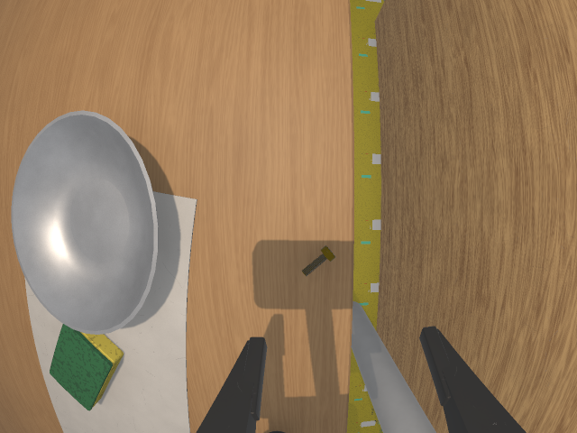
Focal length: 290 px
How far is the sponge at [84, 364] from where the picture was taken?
It's roughly 19.2 cm from the lens.
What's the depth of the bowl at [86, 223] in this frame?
About 20.5 cm from the camera.
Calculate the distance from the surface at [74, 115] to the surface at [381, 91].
About 97.3 cm apart.
